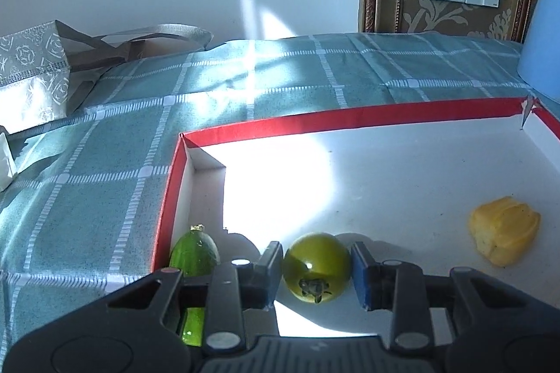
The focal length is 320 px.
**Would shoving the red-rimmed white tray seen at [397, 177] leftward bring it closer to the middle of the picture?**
yes

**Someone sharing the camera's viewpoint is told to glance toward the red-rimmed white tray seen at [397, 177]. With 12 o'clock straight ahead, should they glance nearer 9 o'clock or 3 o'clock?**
3 o'clock

